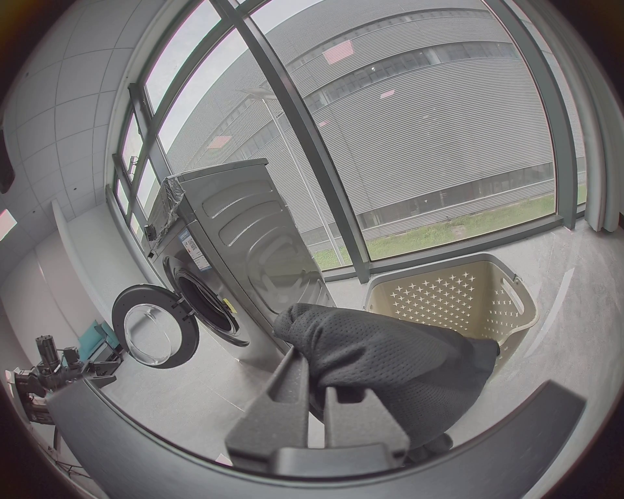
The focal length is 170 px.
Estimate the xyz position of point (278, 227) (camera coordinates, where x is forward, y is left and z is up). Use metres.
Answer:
(0.596, 0.121, 0.076)

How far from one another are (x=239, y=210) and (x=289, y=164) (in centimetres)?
63.9

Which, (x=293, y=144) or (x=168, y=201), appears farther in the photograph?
(x=293, y=144)

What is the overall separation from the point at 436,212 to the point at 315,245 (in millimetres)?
814

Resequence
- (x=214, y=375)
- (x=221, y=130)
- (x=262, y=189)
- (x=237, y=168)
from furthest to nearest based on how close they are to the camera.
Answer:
(x=221, y=130)
(x=214, y=375)
(x=262, y=189)
(x=237, y=168)

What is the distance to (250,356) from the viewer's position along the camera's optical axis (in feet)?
2.18

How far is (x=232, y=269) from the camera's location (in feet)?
1.32

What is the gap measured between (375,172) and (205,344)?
172.1cm

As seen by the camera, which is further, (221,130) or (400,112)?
(221,130)

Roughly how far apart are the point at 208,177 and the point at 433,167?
100.2 centimetres

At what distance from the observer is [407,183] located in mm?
813

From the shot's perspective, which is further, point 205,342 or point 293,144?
point 205,342

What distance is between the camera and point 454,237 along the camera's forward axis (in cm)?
84.3

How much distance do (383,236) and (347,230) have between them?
0.28m

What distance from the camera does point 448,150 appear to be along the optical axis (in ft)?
2.12

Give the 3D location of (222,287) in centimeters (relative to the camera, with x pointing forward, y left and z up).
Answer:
(39.2, 22.8, -9.9)

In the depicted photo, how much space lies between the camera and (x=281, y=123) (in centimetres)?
82.4

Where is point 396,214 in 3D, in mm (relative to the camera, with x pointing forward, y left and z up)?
(920, -497, 200)

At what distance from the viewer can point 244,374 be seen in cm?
74.2

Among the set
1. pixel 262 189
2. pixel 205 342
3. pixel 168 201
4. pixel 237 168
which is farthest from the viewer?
pixel 205 342

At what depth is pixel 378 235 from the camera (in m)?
1.02

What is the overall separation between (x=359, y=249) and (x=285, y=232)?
49.4cm

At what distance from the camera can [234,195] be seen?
45.1cm
